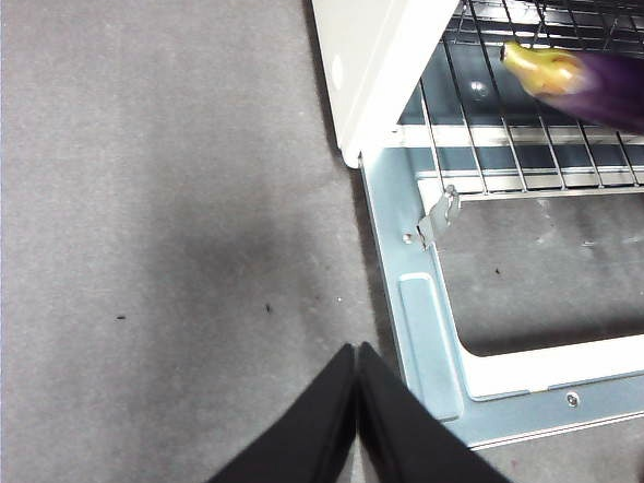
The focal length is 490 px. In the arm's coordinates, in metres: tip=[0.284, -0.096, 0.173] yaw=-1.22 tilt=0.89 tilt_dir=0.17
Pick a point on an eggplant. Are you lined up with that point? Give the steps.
Eggplant: at (639, 96)
Where the gripper would land if lowered straight down: (295, 438)
Gap right in the image ≈ 0.165 m
Gap up in the image ≈ 0.163 m
Image right, in the arm's axes = (cos(yaw), sin(yaw)) = (cos(-1.22), sin(-1.22)) = (0.344, -0.939)
Image up, in the arm's axes = (-sin(yaw), cos(yaw)) = (0.939, 0.344)
Move = gap right × image right + gap up × image up = 0.165 × (0.344, -0.939) + 0.163 × (0.939, 0.344) = (0.210, -0.099) m
New position = tip + move = (0.284, -0.096) + (0.210, -0.099) = (0.494, -0.195) m
Length of the move = √(0.210² + (-0.099)²) = 0.232 m
Lined up (within 0.02 m)? 0.232 ≥ 0.02, so no
